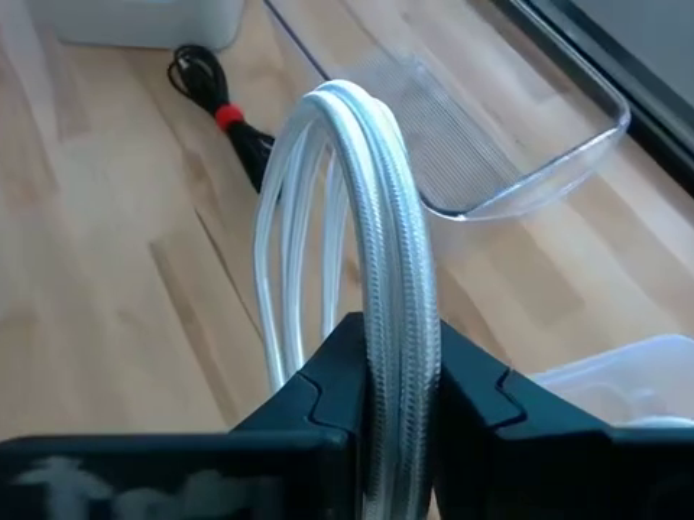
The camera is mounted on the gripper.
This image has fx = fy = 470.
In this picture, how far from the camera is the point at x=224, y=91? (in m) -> 0.415 meters.
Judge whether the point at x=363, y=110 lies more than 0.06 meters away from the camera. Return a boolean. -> True
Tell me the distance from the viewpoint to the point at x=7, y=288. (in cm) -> 34.8 centimeters.
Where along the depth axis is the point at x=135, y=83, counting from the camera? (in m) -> 0.432 meters.
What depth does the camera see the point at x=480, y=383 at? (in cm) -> 7.1 centimeters.
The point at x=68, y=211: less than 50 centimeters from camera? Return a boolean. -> True
